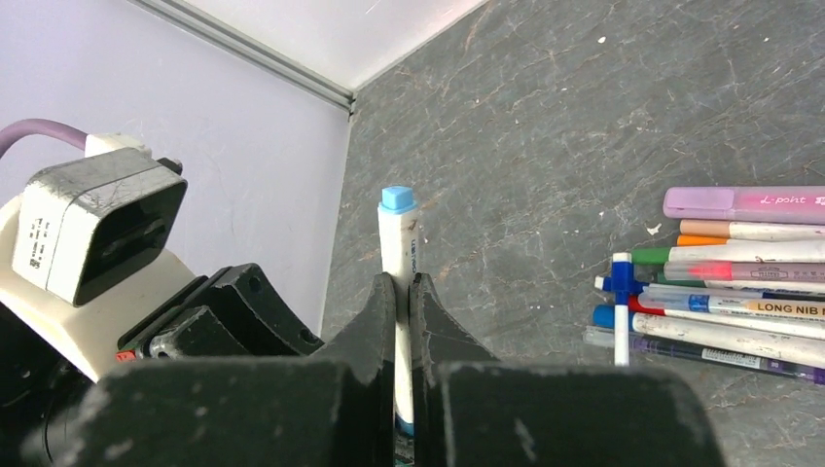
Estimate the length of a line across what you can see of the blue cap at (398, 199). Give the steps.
Physical span ≈ 1.1 cm
Edge pixels: (381, 199), (414, 199)
Span in pixels = 414 - 381 = 33 px
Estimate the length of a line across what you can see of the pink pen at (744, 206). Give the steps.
Physical span ≈ 2.2 cm
Edge pixels: (744, 187), (744, 220)
Span in pixels = 220 - 187 = 33 px
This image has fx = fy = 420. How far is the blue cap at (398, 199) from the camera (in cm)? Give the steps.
Depth = focal length × physical span / span in pixels = 420 × 1.1 / 33 = 14.0 cm
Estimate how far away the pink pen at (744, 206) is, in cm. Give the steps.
Depth = focal length × physical span / span in pixels = 420 × 2.2 / 33 = 28.0 cm
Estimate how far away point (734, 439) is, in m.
0.260
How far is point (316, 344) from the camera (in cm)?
18.9
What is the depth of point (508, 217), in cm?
44.1
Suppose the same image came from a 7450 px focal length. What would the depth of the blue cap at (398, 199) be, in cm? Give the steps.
Depth = focal length × physical span / span in pixels = 7450 × 1.1 / 33 = 248.3 cm
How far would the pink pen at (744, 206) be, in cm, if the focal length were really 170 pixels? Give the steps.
Depth = focal length × physical span / span in pixels = 170 × 2.2 / 33 = 11.3 cm
